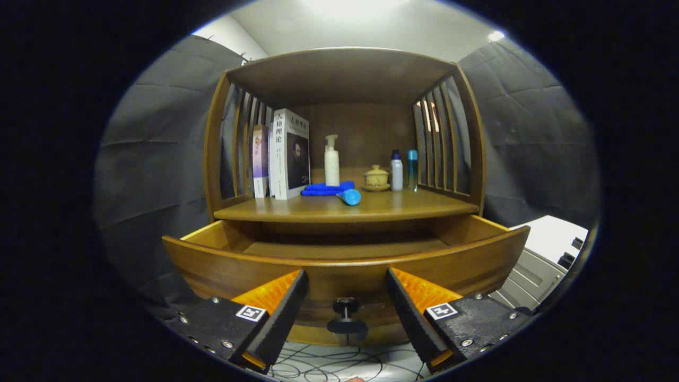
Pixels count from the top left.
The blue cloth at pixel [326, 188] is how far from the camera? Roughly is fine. 452 mm.
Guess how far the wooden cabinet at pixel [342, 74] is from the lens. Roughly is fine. 325 mm.
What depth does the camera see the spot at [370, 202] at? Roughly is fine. 351 mm.
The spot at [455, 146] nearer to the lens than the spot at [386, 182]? Yes.
